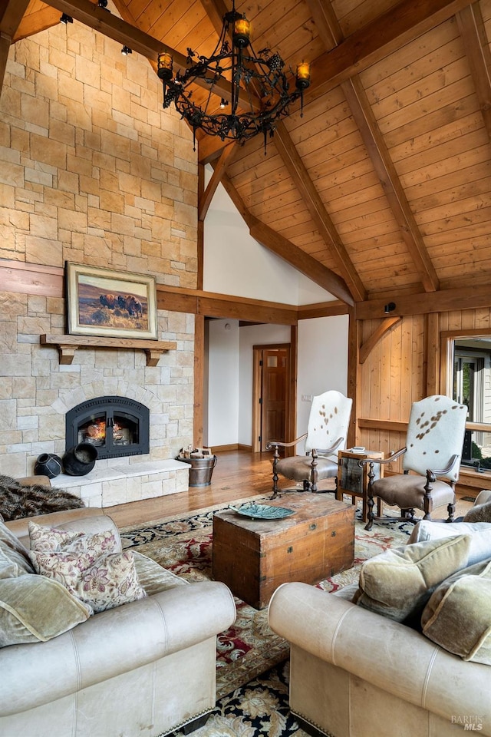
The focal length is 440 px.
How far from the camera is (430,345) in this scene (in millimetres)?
5828

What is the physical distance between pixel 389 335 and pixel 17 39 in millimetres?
5537

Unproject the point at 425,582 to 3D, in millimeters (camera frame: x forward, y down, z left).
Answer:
(1532, 741, -624)

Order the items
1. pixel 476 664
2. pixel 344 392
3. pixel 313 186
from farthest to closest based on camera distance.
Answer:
1. pixel 344 392
2. pixel 313 186
3. pixel 476 664

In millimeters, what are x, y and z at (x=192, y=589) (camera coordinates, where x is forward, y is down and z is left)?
(1751, 874, 208)

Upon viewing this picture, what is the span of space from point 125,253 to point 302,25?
2970 millimetres

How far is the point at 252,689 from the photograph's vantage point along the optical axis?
2064 millimetres

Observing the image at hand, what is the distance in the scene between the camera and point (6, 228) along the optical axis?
14.7 feet

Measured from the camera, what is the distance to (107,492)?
15.8ft

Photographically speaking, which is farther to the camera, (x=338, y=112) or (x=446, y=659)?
(x=338, y=112)

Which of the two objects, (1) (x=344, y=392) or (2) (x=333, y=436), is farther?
(1) (x=344, y=392)

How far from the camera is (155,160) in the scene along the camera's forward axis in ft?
18.4

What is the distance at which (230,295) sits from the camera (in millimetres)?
6516

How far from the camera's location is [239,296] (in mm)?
6645

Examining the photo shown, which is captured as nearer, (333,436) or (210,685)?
(210,685)

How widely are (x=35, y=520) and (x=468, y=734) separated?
7.62 ft

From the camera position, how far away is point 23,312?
4.59 m

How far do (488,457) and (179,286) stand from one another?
14.6 ft

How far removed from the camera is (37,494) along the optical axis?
359 cm

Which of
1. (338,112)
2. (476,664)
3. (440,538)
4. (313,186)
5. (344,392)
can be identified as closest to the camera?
(476,664)

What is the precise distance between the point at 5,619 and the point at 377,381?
19.2ft

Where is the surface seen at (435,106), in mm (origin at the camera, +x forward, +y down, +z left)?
(4121, -2442, -1770)

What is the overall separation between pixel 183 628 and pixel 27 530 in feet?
4.59
